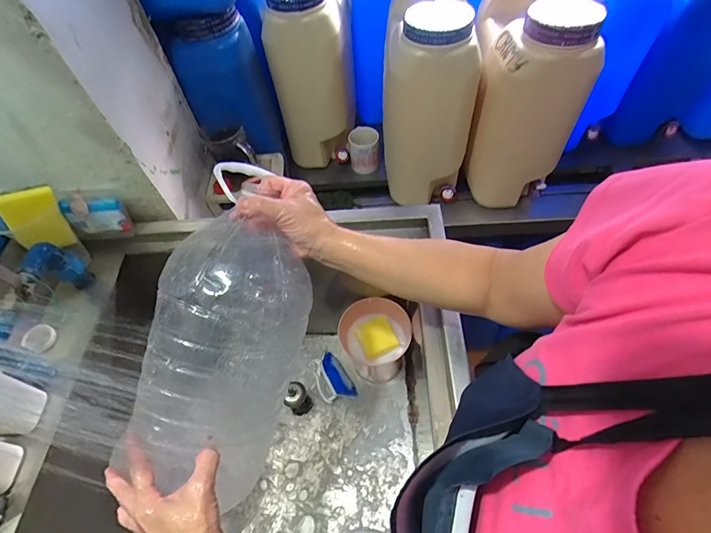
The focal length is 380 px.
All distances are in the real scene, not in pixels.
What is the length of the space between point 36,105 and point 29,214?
0.536 feet

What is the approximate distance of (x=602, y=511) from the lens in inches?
7.80

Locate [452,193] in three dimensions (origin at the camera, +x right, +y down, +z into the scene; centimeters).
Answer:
(24.6, -18.6, 97.1)

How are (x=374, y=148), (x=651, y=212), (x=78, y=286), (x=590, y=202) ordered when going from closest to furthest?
(x=651, y=212) → (x=590, y=202) → (x=78, y=286) → (x=374, y=148)

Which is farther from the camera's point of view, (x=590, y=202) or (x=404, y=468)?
(x=404, y=468)

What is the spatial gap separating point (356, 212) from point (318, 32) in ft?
1.321

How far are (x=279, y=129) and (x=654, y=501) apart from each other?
1.012 m

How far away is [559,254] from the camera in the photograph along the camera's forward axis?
0.291m

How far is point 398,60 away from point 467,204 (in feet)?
1.403

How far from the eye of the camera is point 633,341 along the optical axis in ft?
0.700

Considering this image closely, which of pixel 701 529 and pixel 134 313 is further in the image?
pixel 134 313

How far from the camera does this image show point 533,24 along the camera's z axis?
24.27 inches

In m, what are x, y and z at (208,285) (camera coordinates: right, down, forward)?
(-0.151, 0.020, 0.393)

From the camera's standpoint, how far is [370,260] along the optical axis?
44.7 cm

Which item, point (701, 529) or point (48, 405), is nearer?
point (701, 529)

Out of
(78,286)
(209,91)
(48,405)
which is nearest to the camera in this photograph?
(48,405)

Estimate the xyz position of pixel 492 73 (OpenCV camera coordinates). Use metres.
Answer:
(0.258, -0.362, 0.721)

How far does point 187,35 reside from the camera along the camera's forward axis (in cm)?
72.0

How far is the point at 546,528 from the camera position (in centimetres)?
23.1

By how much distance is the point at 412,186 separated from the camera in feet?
3.335

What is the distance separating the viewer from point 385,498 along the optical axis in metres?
0.796

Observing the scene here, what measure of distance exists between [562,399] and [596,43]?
0.697 metres

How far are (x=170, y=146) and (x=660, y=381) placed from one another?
77.7cm
